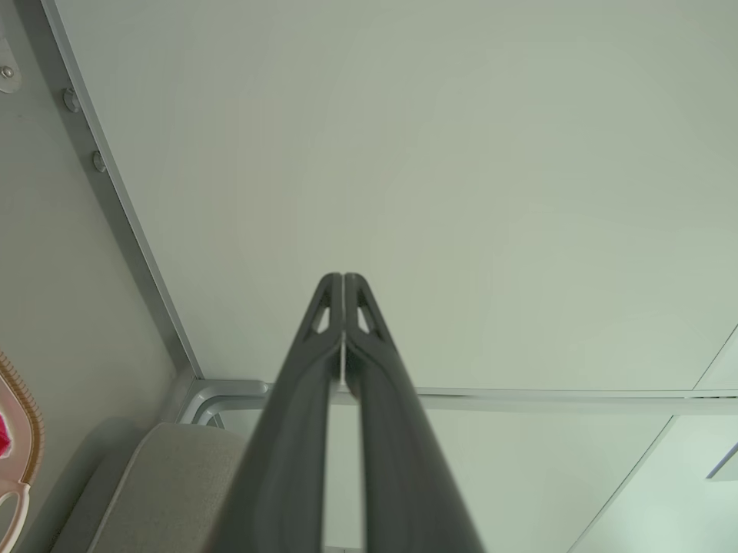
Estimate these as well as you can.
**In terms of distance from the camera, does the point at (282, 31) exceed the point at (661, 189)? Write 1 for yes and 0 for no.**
0

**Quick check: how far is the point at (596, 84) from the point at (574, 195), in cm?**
14.8 cm

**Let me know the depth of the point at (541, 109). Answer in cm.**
48.7 cm

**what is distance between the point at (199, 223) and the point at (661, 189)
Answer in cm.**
69.1 cm

